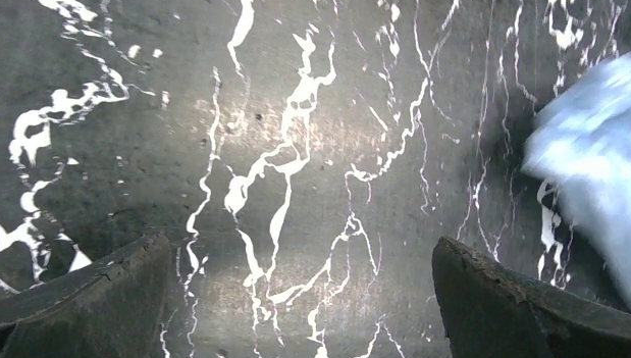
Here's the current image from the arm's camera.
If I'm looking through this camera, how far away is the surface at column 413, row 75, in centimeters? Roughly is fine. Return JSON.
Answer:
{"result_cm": 28}
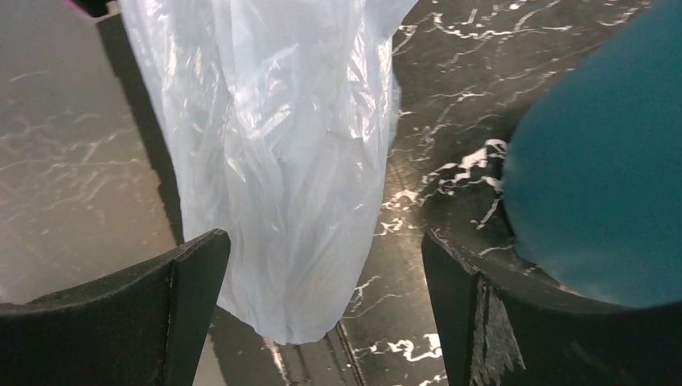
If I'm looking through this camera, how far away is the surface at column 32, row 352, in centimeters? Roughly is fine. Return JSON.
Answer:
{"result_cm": 5}
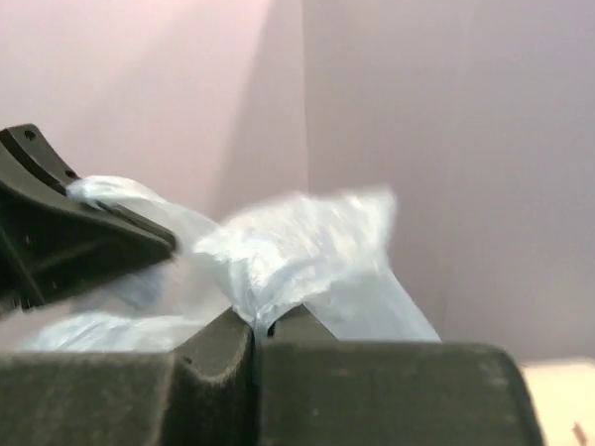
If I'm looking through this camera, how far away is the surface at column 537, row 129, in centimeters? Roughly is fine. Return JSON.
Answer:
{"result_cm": 65}
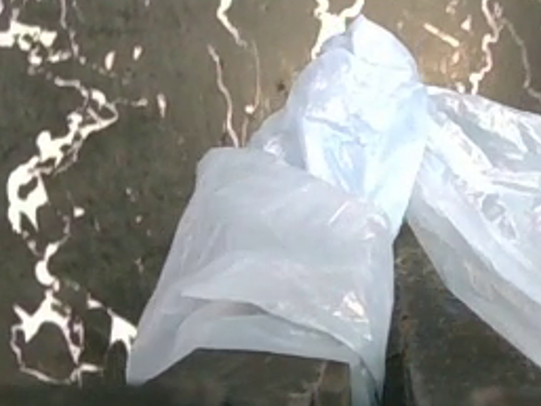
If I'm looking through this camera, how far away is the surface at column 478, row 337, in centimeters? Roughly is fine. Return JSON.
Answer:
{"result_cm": 9}
